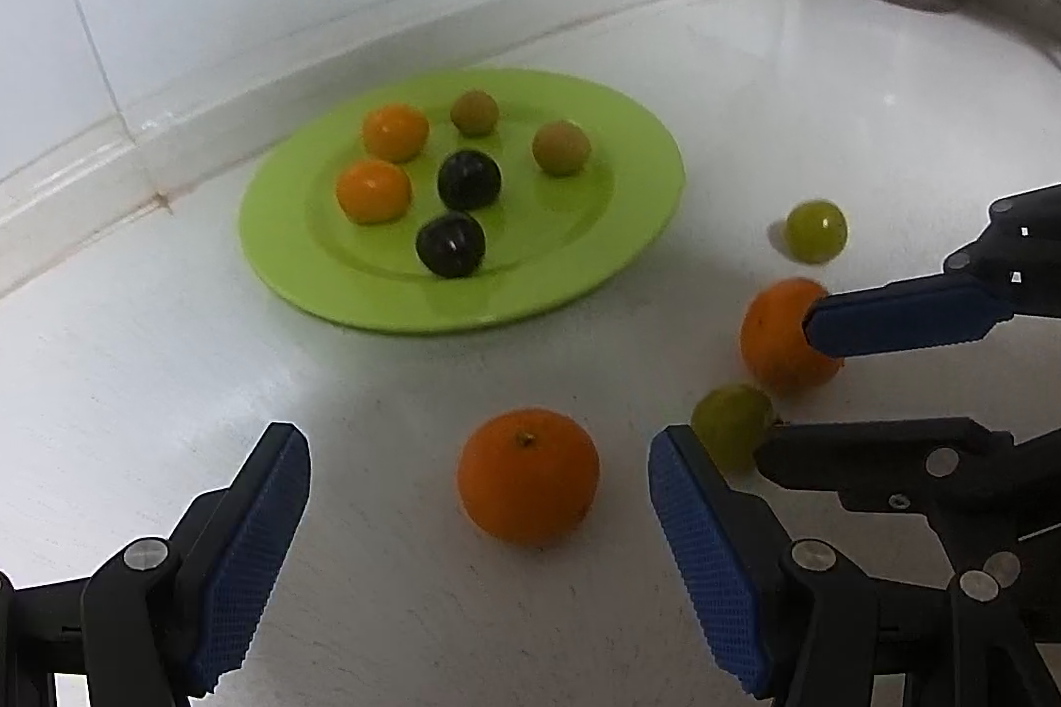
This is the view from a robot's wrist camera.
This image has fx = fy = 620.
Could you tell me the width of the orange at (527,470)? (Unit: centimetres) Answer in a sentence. A grasp on the orange at (527,470) requires a jaw opening of about 4.0 cm.
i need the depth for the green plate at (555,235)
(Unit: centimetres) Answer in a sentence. Seen from the camera, the green plate at (555,235) lies at a depth of 27.4 cm.
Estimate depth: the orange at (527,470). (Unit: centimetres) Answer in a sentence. The orange at (527,470) lies at roughly 16.0 cm from the camera.
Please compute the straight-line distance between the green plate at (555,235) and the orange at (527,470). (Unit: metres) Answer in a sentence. The distance separating the green plate at (555,235) and the orange at (527,470) is roughly 0.136 m.
